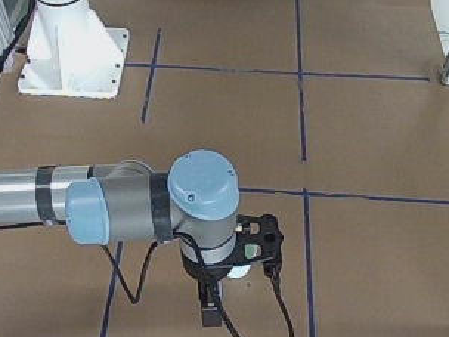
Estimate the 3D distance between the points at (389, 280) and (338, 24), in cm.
82.7
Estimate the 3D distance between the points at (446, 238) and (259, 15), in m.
0.853
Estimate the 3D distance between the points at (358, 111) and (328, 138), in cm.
13.1
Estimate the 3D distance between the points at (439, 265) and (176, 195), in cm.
76.7
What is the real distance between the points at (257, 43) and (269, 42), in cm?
3.4
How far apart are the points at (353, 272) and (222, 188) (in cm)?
63.5
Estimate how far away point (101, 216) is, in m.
0.598
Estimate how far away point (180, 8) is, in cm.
162.8
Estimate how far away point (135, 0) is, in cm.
164.4
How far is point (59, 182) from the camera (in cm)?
72.1
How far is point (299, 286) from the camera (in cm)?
110.5
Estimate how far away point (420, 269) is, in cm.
112.8
